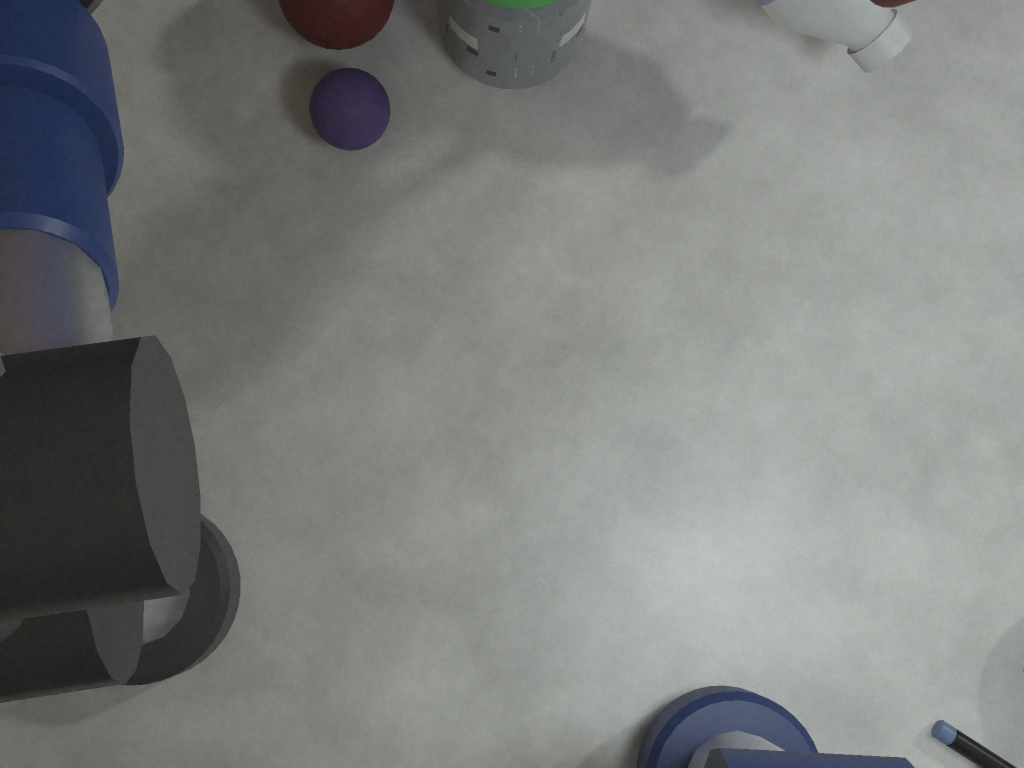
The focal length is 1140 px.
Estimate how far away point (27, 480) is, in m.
0.261
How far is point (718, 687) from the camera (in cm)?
57.4
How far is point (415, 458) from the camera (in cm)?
59.7
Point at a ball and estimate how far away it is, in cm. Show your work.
Position in the image: (349, 109)
Edge pixels: (350, 68), (350, 150)
Apparent span = 150 - 68 = 82 px
True span ≈ 4.2 cm
Distance from the camera = focal length · true span / apparent span = 1140 · 4.2 / 82 = 58.4 cm
